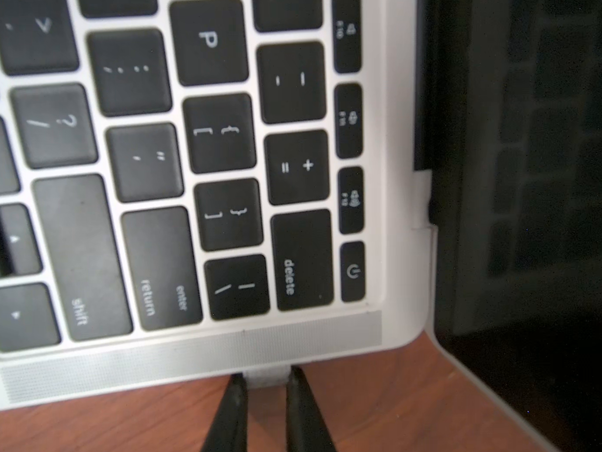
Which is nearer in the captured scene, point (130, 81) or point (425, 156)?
point (130, 81)

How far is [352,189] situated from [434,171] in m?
0.023

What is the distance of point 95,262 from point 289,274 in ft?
0.165

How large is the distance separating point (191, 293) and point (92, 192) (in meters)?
0.034

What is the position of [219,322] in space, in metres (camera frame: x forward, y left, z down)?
(0.080, 0.023, 0.025)

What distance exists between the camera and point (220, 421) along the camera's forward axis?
2.90 inches

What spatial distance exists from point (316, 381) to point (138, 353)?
0.189 ft

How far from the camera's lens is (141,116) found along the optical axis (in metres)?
0.065

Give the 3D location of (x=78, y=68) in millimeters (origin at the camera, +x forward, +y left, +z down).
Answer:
(61, 51, -33)

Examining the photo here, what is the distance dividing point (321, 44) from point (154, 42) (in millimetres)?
39

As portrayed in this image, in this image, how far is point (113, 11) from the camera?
0.197 feet

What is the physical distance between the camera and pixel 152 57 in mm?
63

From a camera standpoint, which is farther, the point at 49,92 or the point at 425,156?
the point at 425,156

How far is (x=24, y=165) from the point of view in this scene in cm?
6.2

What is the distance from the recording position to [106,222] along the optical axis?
6.9 centimetres

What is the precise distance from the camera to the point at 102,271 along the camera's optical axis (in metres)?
0.071

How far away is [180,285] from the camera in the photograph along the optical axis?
0.076m

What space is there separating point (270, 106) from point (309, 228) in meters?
0.031

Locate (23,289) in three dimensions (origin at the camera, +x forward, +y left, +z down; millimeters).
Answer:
(68, 70, 15)

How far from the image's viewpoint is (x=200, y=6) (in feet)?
0.208

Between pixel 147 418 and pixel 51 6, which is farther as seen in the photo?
pixel 147 418
